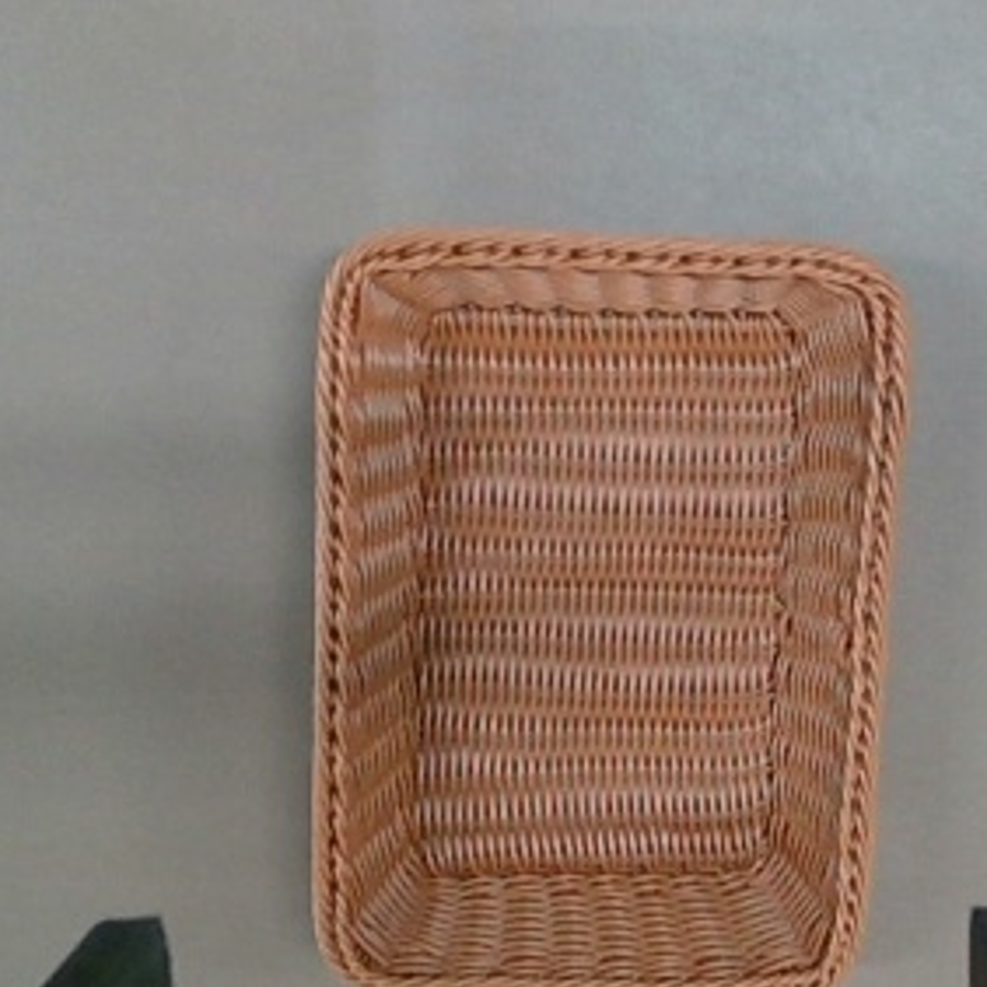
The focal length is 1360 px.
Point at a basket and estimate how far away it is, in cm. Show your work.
Location: (610, 456)
Endpoints: (318, 615), (885, 625)
Apparent size = sqrt((885 - 318)**2 + (625 - 615)**2) = 567 px
Physical size ~ 24.3 cm
Distance from the camera = focal length * physical size / apparent size = 1360 * 24.3 / 567 = 58.3 cm
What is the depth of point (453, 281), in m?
0.59
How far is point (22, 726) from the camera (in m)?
0.64
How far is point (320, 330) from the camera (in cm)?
56.4
